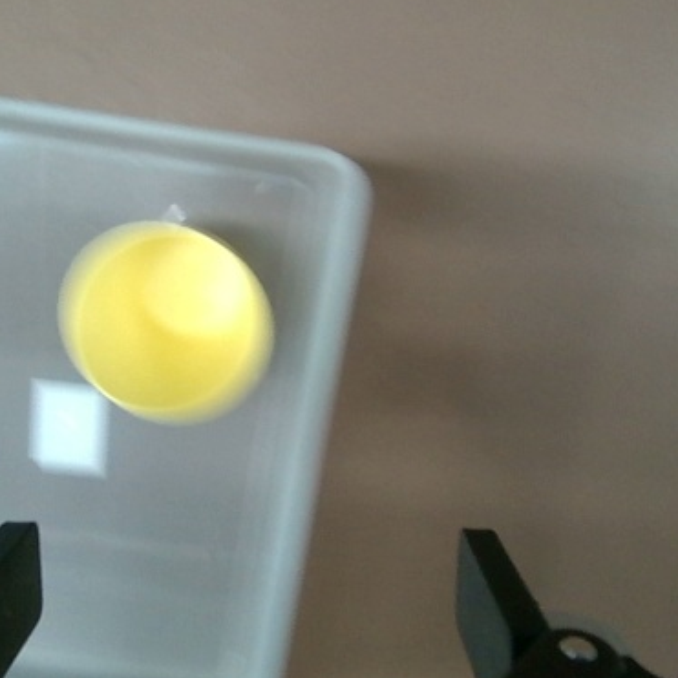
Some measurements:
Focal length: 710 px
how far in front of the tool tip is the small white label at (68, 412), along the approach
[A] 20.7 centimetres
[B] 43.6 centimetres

[A] 20.7 centimetres

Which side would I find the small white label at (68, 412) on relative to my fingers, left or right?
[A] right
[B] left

[B] left

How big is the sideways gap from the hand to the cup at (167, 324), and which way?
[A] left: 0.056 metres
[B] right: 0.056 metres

[A] left: 0.056 metres

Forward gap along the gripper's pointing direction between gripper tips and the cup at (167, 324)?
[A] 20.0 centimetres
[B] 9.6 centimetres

[A] 20.0 centimetres

